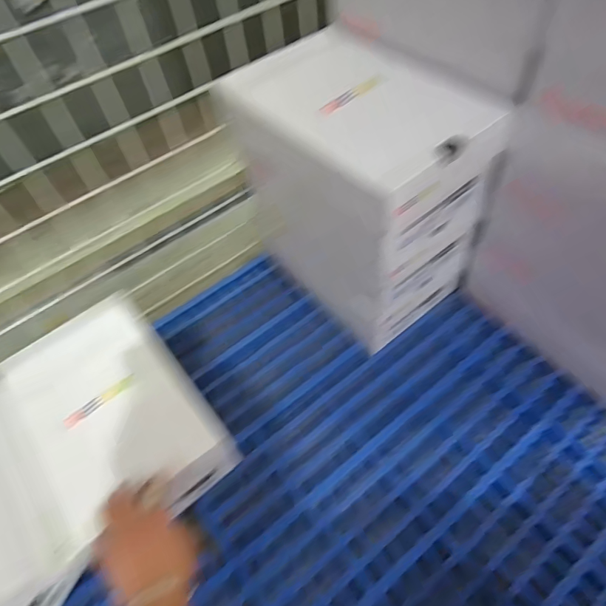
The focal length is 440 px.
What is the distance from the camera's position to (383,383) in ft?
2.315

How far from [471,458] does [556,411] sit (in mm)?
139

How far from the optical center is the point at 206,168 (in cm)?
63.7

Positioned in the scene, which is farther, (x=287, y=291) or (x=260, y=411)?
(x=287, y=291)

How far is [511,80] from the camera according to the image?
0.449 m

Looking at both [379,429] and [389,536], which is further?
[379,429]

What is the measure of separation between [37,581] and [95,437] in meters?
0.157

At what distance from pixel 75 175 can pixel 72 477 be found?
36.1 centimetres

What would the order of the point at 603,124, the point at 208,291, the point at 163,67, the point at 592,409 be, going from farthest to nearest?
the point at 208,291, the point at 592,409, the point at 163,67, the point at 603,124

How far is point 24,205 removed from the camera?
1.739ft

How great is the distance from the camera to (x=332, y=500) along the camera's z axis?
0.589m

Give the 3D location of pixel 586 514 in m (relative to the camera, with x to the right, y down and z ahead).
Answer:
(0.351, 0.262, 0.538)

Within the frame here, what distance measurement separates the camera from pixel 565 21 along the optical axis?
1.229 feet

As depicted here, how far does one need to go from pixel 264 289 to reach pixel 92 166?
35.9 centimetres

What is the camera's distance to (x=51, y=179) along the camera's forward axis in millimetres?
531

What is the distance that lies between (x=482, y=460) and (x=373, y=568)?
0.205 meters

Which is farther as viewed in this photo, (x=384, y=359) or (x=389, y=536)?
(x=384, y=359)

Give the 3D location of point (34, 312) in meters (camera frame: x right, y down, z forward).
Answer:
(-0.374, 0.013, 0.627)

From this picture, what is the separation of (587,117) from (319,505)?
534 millimetres

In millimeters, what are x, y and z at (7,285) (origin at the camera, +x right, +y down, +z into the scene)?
(-381, -22, 582)

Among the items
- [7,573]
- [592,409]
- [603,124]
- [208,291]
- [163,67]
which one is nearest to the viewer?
[603,124]

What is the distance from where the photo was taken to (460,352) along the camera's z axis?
0.720 metres

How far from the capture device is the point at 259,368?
2.335 feet
